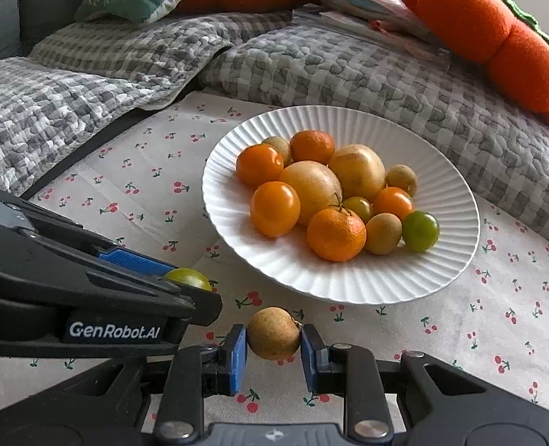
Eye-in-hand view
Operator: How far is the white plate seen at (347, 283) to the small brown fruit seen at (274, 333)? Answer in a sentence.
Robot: A straight line from the white plate seen at (347, 283) to the small brown fruit seen at (274, 333) would be 7.1 centimeters long.
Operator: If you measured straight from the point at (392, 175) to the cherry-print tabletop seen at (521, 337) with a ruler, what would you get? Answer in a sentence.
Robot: The distance separating the point at (392, 175) and the cherry-print tabletop seen at (521, 337) is roughly 17.1 centimeters.
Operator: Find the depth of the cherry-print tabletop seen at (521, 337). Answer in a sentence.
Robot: The depth at the cherry-print tabletop seen at (521, 337) is 19.8 centimeters.
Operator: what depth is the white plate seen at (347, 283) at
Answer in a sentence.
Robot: Judging by eye, the white plate seen at (347, 283) is 18.6 centimeters from the camera.
